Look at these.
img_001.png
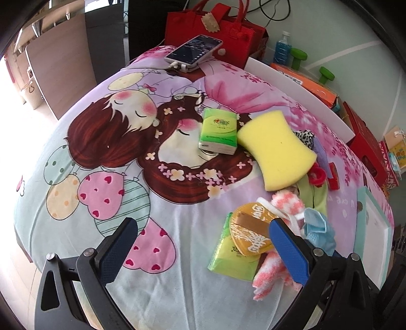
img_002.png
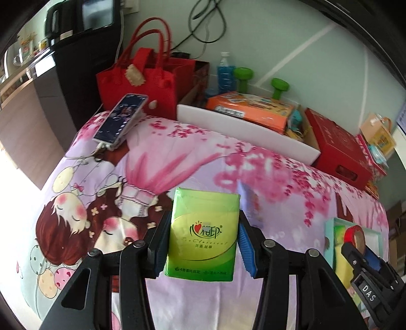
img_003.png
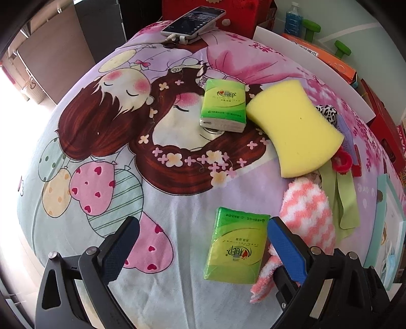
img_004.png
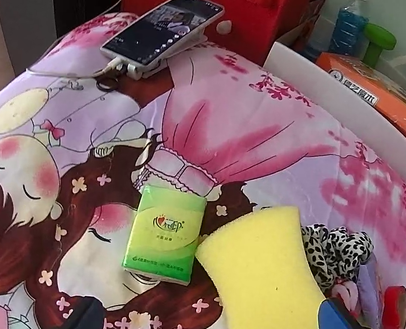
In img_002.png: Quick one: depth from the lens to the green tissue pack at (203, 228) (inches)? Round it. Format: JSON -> {"result_in": 4}
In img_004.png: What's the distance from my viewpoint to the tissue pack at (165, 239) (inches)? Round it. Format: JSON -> {"result_in": 7}
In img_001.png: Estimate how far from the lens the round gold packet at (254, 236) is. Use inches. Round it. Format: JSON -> {"result_in": 5}
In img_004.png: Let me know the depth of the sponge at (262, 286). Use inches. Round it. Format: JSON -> {"result_in": 6}
